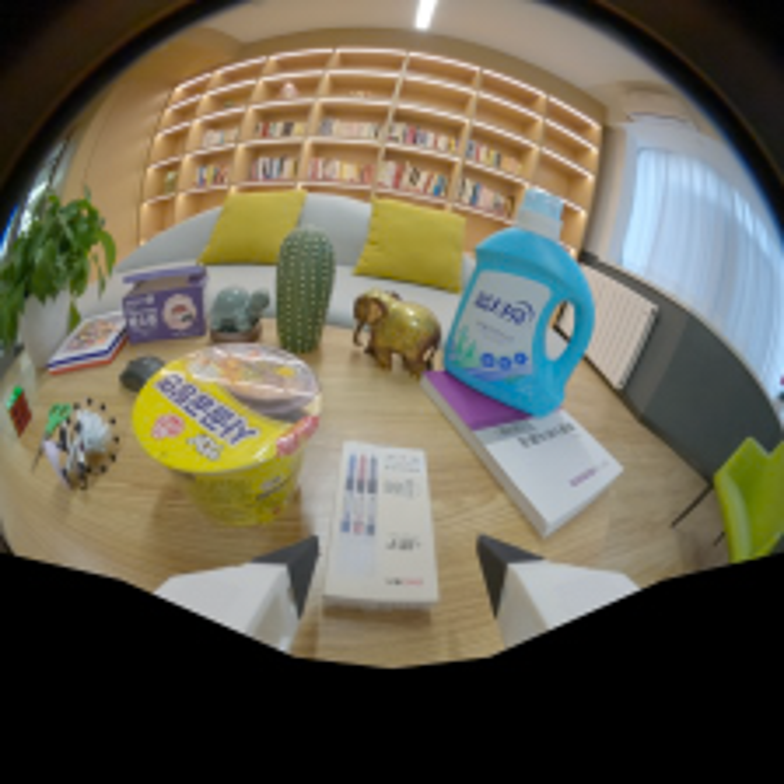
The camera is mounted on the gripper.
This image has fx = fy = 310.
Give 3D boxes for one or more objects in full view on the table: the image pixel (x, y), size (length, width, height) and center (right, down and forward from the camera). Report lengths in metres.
yellow instant noodle cup: [236, 421]; [0.134, 0.128, 0.099]; [-0.124, 0.042, 0.212] m

